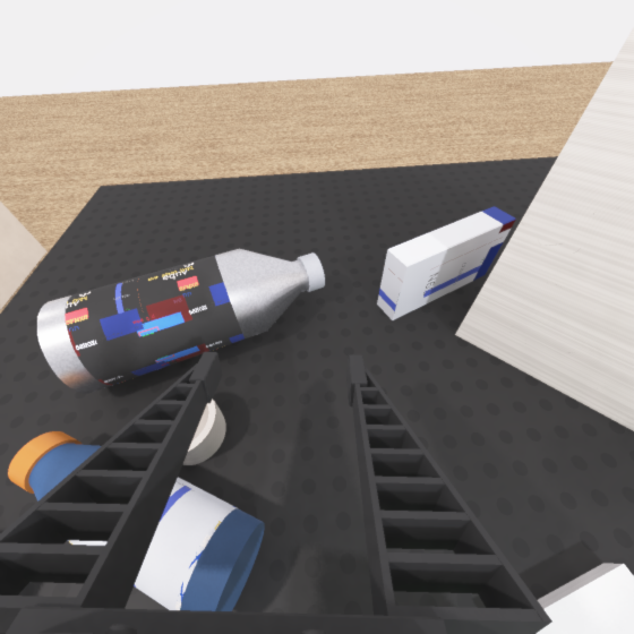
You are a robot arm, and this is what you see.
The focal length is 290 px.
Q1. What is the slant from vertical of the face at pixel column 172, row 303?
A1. 57 deg

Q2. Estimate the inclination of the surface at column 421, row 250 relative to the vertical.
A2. 89 deg

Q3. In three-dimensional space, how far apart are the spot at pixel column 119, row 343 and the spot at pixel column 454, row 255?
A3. 24.4 cm

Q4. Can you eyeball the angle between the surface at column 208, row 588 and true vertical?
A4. 74 deg

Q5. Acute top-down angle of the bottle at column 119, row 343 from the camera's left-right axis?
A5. 23 deg

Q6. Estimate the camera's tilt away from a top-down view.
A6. 39 deg

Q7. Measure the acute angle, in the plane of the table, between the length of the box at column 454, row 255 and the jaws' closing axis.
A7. 30 deg

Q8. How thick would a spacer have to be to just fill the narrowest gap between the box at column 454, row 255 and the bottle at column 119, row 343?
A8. 4.7 cm

